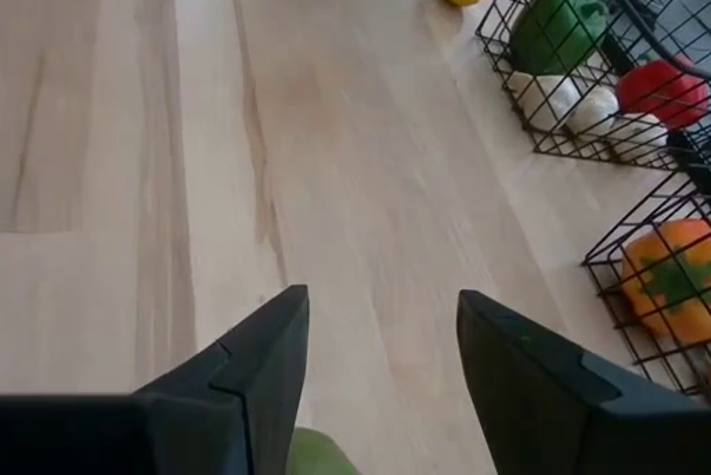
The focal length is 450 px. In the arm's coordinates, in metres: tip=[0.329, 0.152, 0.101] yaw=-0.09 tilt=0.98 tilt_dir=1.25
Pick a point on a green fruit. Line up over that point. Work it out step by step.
Green fruit: at (310, 454)
Spot straight below the gripper: (285, 406)
Gap right in the picture: about 0.003 m
Gap up in the picture: about -0.024 m
Picture right, in the arm's axes = (cos(yaw), sin(yaw)) = (cos(-0.09), sin(-0.09)) = (0.996, -0.090)
Picture up, in the arm's axes = (-sin(yaw), cos(yaw)) = (0.090, 0.996)
Move = gap right * picture right + gap up * picture up = 0.003 * (0.996, -0.090) + (-0.024) * (0.090, 0.996) = (0.001, -0.024) m
Goal = tip + move = (0.329, 0.152) + (0.001, -0.024) = (0.330, 0.128) m
Length of the move = sqrt(0.001^2 + (-0.024)^2) = 0.024 m
Lined up already (within 0.02 m)? 0.024 >= 0.02, so no
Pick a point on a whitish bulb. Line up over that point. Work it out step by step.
Whitish bulb: at (553, 87)
Spot straight below the gripper: (285, 406)
Gap right in the picture: about 0.209 m
Gap up in the picture: about 0.272 m
Picture right, in the arm's axes = (cos(yaw), sin(yaw)) = (cos(-0.09), sin(-0.09)) = (0.996, -0.090)
Picture up, in the arm's axes = (-sin(yaw), cos(yaw)) = (0.090, 0.996)
Move = gap right * picture right + gap up * picture up = 0.209 * (0.996, -0.090) + 0.272 * (0.090, 0.996) = (0.233, 0.252) m
Goal = tip + move = (0.329, 0.152) + (0.233, 0.252) = (0.562, 0.404) m
Length of the move = sqrt(0.233^2 + 0.252^2) = 0.343 m
Lined up already (within 0.02 m)? 0.343 >= 0.02, so no
